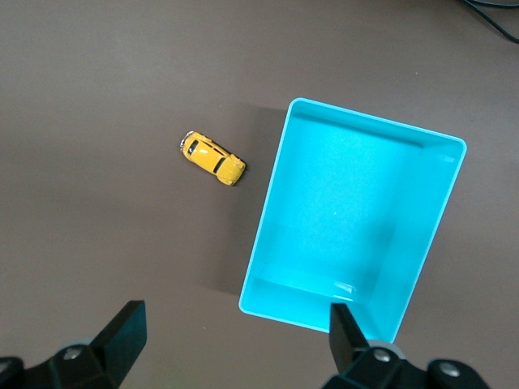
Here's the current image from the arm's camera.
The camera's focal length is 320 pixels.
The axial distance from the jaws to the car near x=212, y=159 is 0.349 meters.
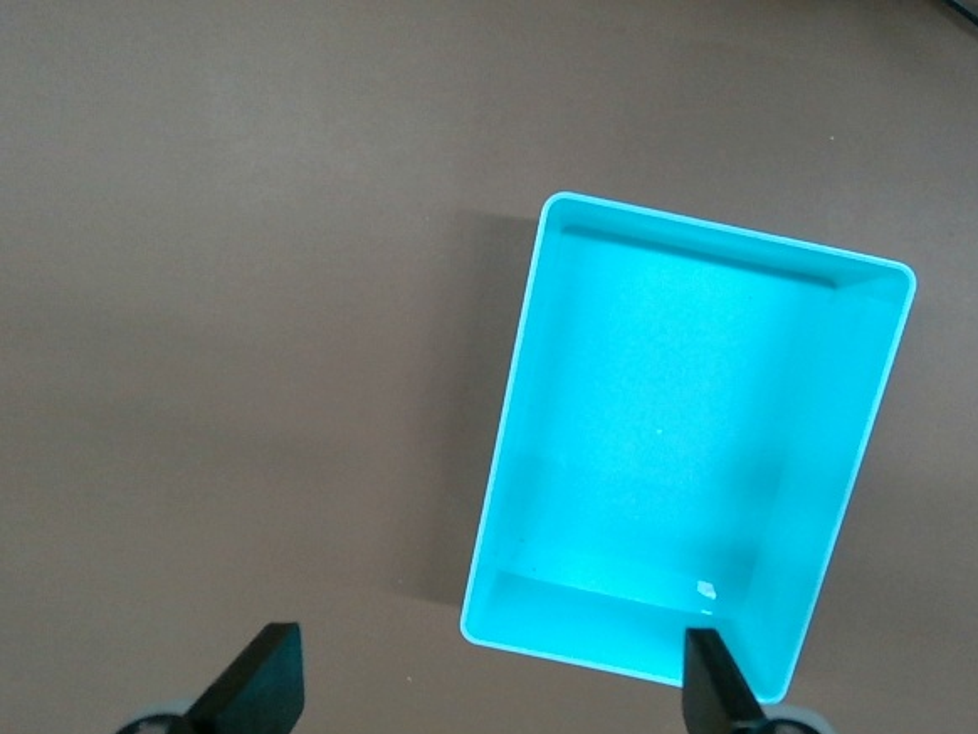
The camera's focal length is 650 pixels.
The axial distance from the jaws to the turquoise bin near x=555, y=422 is 0.379 meters.
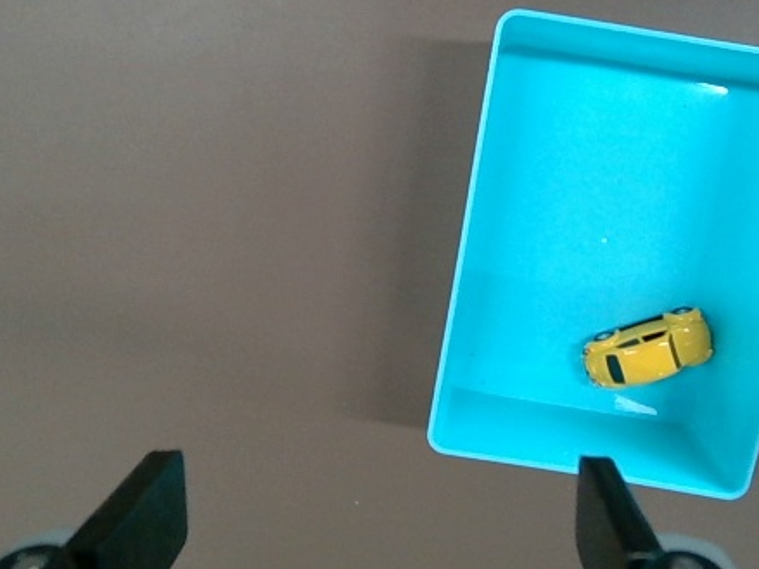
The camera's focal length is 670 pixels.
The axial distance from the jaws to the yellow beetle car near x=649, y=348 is 0.366 meters.
